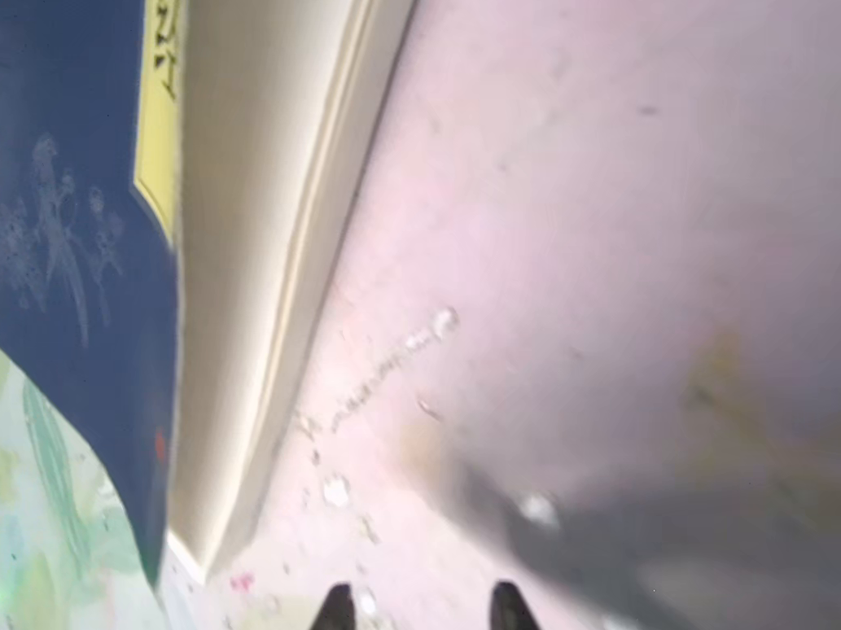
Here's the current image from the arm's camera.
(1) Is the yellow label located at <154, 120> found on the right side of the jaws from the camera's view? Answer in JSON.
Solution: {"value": false}
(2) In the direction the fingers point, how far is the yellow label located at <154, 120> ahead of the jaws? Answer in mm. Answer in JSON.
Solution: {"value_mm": 52}
